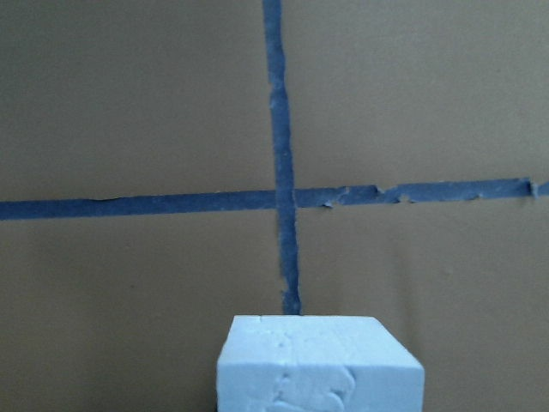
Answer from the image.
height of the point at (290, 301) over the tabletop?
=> 0 millimeters
